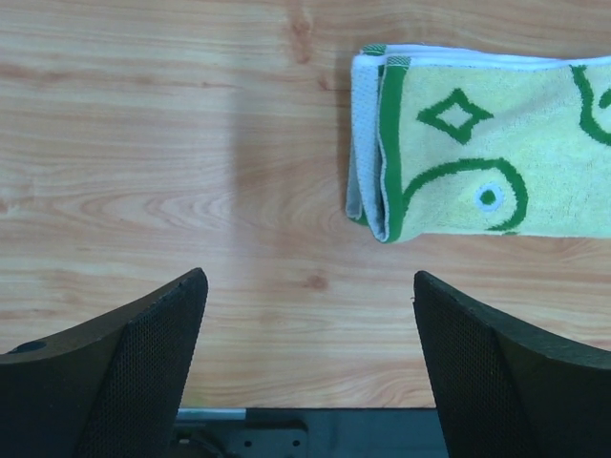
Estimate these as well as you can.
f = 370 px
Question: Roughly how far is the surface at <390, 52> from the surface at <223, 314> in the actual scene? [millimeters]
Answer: About 217 mm, straight-line.

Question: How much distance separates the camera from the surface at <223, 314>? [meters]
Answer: Approximately 0.284 m.

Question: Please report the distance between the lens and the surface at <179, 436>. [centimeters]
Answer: Its depth is about 29.7 cm.

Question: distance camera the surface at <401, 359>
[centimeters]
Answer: That's 30.8 cm.

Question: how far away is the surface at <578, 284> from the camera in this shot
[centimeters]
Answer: Depth: 30.3 cm.

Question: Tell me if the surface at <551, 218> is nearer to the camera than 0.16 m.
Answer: no

